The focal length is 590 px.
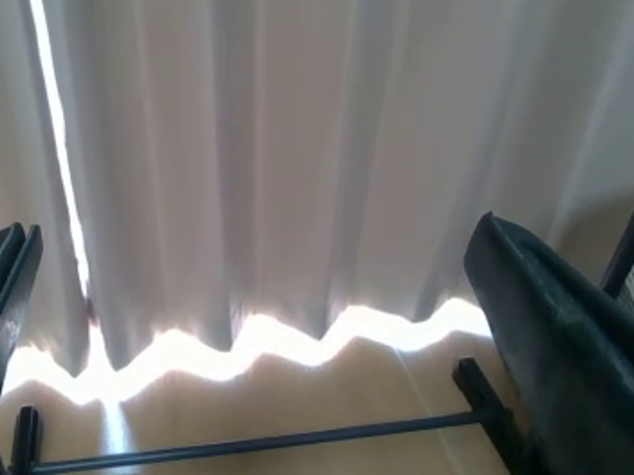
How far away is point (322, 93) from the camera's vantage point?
30.46 inches

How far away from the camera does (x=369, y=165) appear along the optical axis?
87.4 centimetres

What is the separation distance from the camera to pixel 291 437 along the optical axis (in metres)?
0.884

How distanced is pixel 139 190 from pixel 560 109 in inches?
23.92

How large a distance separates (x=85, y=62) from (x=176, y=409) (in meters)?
0.544

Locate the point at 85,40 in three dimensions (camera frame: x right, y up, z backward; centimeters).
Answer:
(-26.8, 23.0, -65.2)

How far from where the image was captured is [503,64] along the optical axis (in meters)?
0.837

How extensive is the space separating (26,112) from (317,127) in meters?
0.372

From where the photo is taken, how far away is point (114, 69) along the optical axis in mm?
690

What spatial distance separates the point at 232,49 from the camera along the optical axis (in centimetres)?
71.7

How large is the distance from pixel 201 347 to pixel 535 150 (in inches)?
23.71

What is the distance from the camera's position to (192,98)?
0.731 metres

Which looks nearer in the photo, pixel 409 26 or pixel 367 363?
pixel 409 26

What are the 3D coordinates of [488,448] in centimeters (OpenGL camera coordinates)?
(24.8, -31.4, -91.4)

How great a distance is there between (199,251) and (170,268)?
2.39 inches

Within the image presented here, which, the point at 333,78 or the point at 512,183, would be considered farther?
the point at 512,183

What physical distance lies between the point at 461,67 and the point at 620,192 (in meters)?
0.400

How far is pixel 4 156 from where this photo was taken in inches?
27.91

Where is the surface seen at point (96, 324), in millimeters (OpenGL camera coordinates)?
(-352, -137, -889)

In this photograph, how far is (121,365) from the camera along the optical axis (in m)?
0.934
